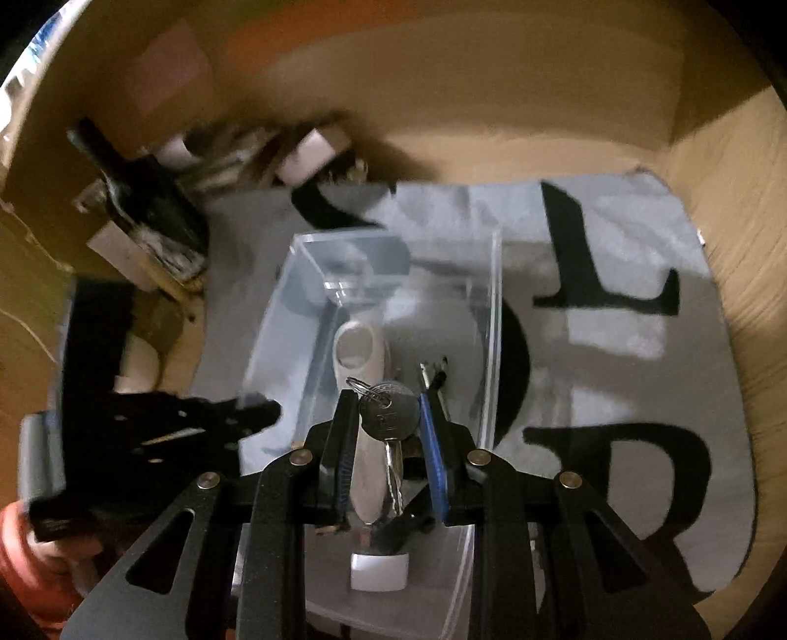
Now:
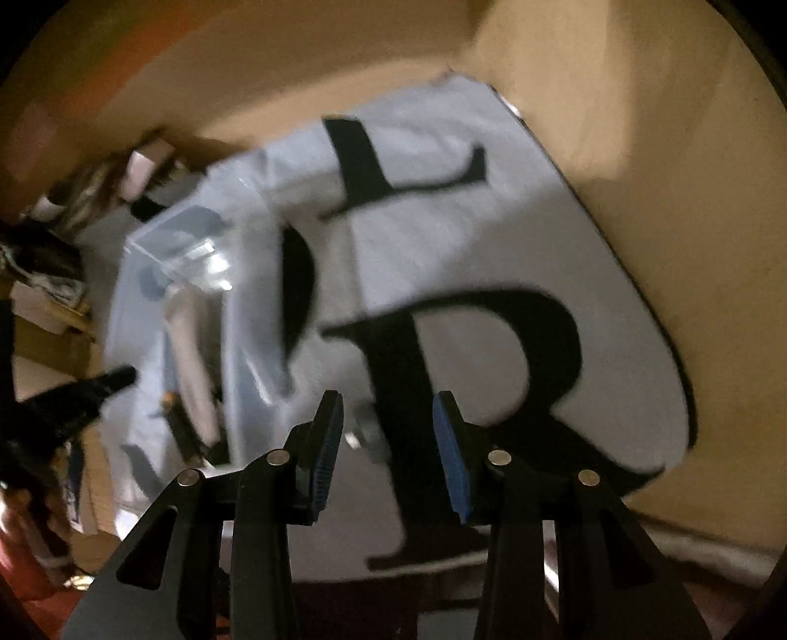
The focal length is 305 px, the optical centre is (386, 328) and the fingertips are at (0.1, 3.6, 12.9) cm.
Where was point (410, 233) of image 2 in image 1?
[615, 348]
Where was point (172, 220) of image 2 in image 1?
[369, 239]
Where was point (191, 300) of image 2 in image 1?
[381, 348]
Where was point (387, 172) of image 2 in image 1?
[599, 270]
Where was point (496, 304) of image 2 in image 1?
[668, 444]
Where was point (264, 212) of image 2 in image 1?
[467, 266]
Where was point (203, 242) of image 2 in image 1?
[391, 274]
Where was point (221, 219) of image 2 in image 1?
[412, 254]
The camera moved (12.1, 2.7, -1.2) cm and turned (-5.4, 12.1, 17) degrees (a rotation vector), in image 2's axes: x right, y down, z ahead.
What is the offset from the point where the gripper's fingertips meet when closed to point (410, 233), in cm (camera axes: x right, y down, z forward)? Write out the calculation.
Same point in image 1: (615, 348)
Lens distortion: too large to triangulate
Estimated depth ~ 24.2 cm
Right of the camera ~ 1.9 cm
Down from the camera ~ -7.9 cm
Offset = (right, down, depth) - fingertips = (1.9, -7.9, 24.2) - (0.1, 3.6, 12.9) = (1.8, -11.5, 11.3) cm
Between the fingers? no
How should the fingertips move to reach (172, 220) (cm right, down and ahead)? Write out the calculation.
Same point in image 1: (369, 239)
Lens distortion: too large to triangulate
Estimated depth ~ 22.1 cm
Right of the camera ~ -20.3 cm
Down from the camera ~ -10.2 cm
Offset = (right, down, depth) - fingertips = (-20.3, -10.2, 22.1) - (0.1, 3.6, 12.9) = (-20.4, -13.8, 9.2) cm
Between the fingers? no
